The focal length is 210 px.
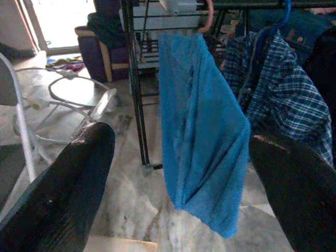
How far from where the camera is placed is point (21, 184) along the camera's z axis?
0.60 meters

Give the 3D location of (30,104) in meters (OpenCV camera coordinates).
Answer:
(-0.734, -0.114, 1.114)

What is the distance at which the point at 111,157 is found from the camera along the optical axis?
0.10m

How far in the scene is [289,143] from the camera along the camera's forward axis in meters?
0.08

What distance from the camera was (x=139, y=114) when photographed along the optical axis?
1016 mm

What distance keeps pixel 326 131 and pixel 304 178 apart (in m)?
0.46

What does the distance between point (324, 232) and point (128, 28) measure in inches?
34.97

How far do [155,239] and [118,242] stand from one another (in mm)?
144

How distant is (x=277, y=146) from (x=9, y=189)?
2.274 feet

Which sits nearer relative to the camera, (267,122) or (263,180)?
(263,180)

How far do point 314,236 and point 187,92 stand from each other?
1.521ft

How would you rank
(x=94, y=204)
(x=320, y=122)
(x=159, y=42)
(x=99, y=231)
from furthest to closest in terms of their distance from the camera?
(x=99, y=231), (x=159, y=42), (x=320, y=122), (x=94, y=204)

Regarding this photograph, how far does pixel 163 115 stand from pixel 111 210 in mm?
552

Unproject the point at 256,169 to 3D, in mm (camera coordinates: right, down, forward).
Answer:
(39, 20, 96)

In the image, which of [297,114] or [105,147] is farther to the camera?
[297,114]

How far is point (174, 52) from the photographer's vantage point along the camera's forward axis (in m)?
0.53

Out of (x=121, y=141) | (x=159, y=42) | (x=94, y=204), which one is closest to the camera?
(x=94, y=204)

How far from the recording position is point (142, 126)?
3.384 feet

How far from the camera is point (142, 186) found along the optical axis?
1049mm

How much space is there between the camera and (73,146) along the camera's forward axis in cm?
7.5

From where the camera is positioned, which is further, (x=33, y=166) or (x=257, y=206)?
(x=257, y=206)

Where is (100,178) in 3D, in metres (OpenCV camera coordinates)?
(-0.027, 0.020, 0.081)

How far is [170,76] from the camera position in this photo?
1.928 feet
